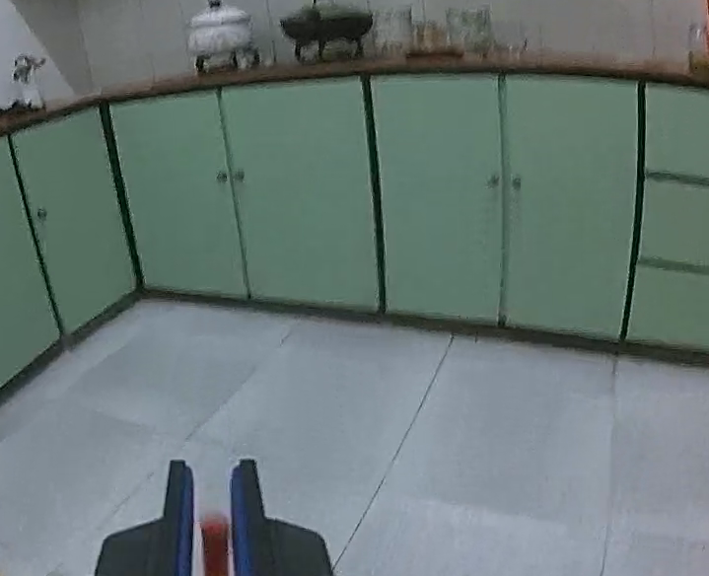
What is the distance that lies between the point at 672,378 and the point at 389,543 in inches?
37.80

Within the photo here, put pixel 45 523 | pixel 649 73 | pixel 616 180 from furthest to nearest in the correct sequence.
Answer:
pixel 616 180 > pixel 649 73 > pixel 45 523

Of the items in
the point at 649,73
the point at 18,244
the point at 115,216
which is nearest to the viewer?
the point at 649,73

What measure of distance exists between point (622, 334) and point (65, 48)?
2.412 m

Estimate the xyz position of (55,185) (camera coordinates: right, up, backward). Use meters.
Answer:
(-0.917, 0.336, -1.710)

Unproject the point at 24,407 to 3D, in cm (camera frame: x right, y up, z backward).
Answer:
(-93.0, -33.9, -151.2)

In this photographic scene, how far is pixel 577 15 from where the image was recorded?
175.1cm

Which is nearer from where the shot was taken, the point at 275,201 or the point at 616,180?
the point at 616,180

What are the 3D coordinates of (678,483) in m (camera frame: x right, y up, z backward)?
(0.737, -0.396, -1.143)

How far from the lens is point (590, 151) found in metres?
1.433

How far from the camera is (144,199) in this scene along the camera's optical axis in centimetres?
198.8

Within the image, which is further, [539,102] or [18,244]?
[18,244]

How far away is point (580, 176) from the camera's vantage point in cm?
146.9

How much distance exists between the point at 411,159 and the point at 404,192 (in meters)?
0.099

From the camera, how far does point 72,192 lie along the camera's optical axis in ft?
5.844

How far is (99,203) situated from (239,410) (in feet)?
3.039

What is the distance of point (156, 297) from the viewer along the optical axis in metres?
2.180

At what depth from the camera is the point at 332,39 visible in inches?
70.92

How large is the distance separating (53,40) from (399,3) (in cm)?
146.1

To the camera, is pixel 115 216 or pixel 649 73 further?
pixel 115 216

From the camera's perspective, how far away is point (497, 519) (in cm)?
111.3

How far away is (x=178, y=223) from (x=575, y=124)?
4.277ft

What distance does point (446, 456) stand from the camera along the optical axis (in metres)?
1.297
